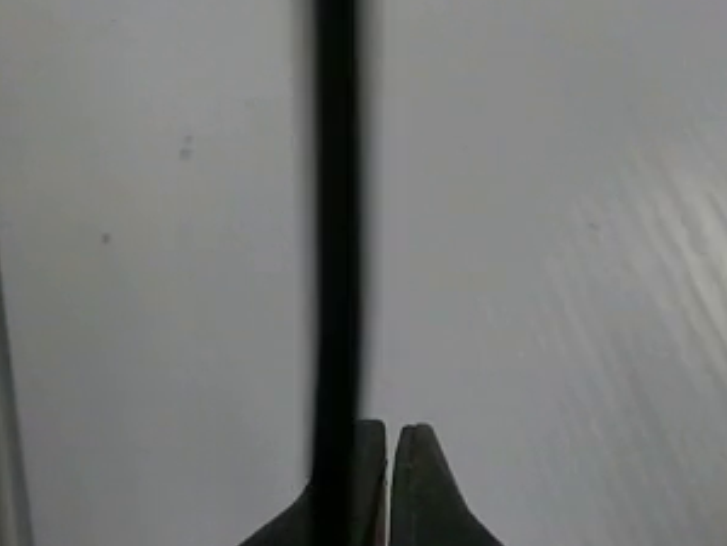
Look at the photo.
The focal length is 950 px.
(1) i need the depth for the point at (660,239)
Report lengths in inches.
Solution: ~8.7 inches
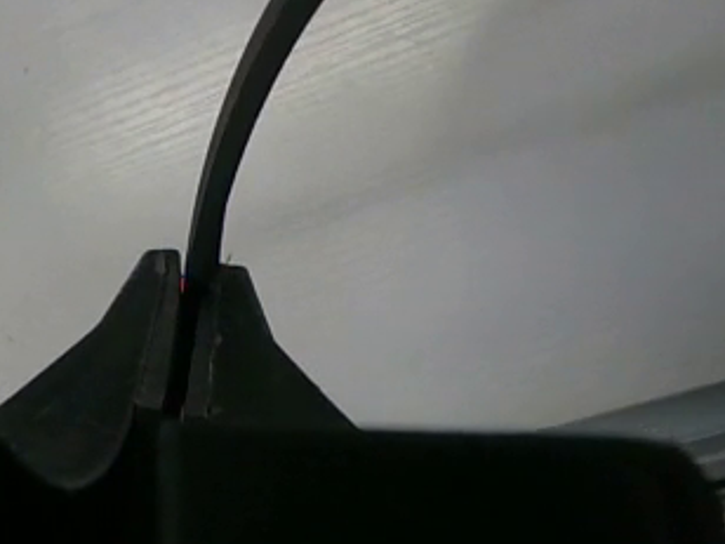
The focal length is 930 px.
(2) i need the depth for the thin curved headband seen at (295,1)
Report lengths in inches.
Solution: ~4.4 inches
